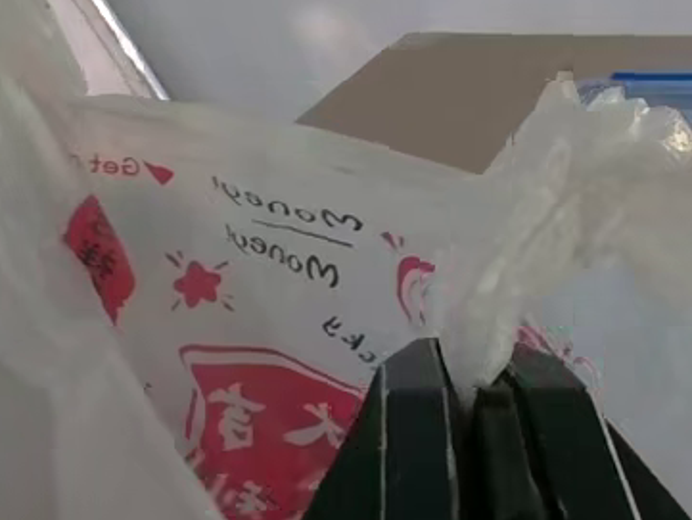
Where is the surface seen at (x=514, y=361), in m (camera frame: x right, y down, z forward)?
(0.018, 0.011, 0.081)

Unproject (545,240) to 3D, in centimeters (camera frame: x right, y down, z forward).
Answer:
(2.5, -0.2, 9.3)

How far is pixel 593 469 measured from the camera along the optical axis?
6.5cm

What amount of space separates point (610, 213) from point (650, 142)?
0.46 inches

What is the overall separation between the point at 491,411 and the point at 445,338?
0.50 inches

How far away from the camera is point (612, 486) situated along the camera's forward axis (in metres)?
0.064

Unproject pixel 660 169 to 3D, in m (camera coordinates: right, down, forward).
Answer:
(0.046, -0.013, 0.109)

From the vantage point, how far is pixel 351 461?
6.8cm

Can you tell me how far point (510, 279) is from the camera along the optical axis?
3.41 inches

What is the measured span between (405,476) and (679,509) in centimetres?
2.4

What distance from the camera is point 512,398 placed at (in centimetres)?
7.5

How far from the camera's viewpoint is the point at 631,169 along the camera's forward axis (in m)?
0.107

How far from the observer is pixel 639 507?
6.2 centimetres

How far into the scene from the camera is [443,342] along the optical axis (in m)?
0.084

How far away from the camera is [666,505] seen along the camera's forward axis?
6.3 centimetres
